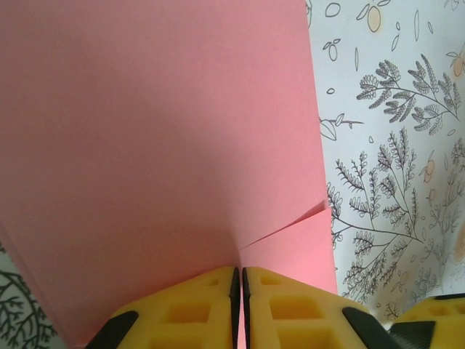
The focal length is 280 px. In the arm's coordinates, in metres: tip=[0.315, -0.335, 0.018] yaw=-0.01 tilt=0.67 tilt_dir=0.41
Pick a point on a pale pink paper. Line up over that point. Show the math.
Pale pink paper: at (160, 145)
Where the gripper would land: (237, 276)
Gap right in the picture ≈ -0.023 m
Gap up in the picture ≈ 0.046 m
Picture right, in the arm's axes = (cos(yaw), sin(yaw)) = (cos(-0.01), sin(-0.01)) = (1.000, -0.010)
Picture up, in the arm's axes = (-sin(yaw), cos(yaw)) = (0.010, 1.000)
Move = gap right · picture right + gap up · picture up = -0.023 · (1.000, -0.010) + 0.046 · (0.010, 1.000) = (-0.023, 0.046) m
New position = tip + move = (0.315, -0.335) + (-0.023, 0.046) = (0.292, -0.289) m
Length of the move = √((-0.023)² + 0.046²) = 0.051 m
Lined up to begin with (within 0.02 m)? 0.051 ≥ 0.02, so no
